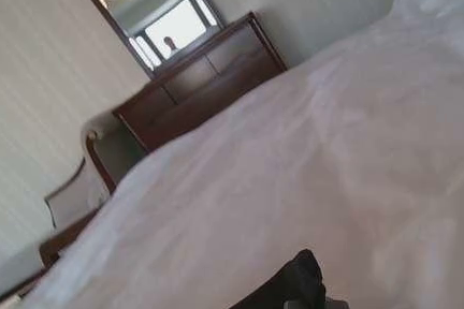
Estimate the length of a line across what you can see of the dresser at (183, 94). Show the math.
True span: about 111.1 cm
Endpoints: (129, 130), (269, 39)
Apparent span = sqrt((269 - 129)^2 + (130 - 39)^2) = 167 px
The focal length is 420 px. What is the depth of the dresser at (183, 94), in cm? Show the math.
Depth = focal length * true span / apparent span = 420 * 111.1 / 167 = 279.4 cm
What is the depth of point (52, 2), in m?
2.923
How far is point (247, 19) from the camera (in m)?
2.590
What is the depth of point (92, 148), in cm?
264.6
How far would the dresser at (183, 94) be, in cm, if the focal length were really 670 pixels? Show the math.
Depth = focal length * true span / apparent span = 670 * 111.1 / 167 = 445.7 cm
